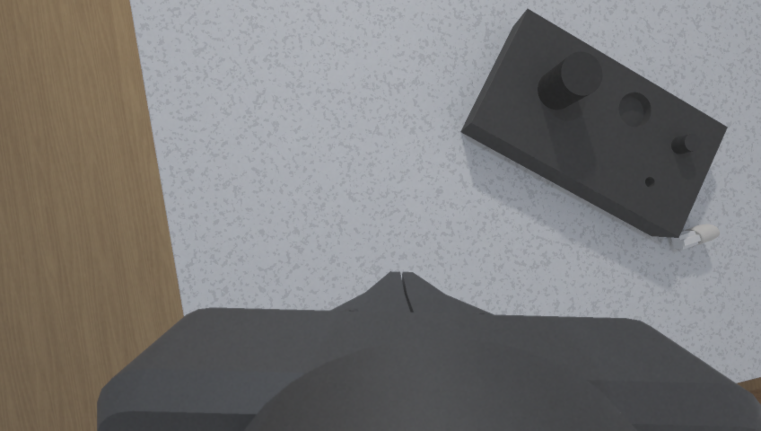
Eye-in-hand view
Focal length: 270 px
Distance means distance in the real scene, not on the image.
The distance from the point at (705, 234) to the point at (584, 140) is 0.133m.
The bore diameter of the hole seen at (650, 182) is 0.008m.
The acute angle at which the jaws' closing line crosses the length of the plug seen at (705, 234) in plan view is 18 degrees.
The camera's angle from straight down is 5 degrees.
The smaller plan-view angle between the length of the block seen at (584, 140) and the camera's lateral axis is 27 degrees.
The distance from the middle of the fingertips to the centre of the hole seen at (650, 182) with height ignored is 0.216m.
